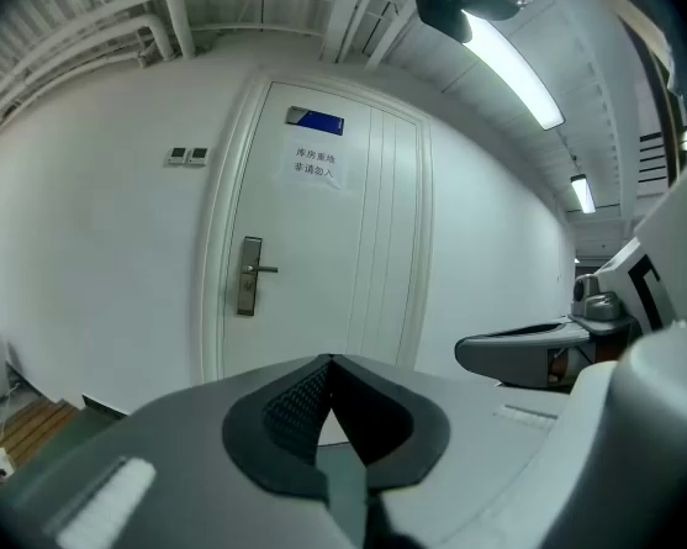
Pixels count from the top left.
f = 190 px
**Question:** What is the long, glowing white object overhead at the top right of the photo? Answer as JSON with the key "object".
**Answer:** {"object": "ceiling light"}

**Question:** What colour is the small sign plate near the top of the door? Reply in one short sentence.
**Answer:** The sign plate is mostly blue.

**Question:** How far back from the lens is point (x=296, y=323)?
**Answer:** 0.785 m

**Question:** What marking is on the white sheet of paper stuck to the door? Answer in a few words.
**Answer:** Two lines of Chinese characters

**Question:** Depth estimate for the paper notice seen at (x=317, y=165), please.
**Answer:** 0.771 m

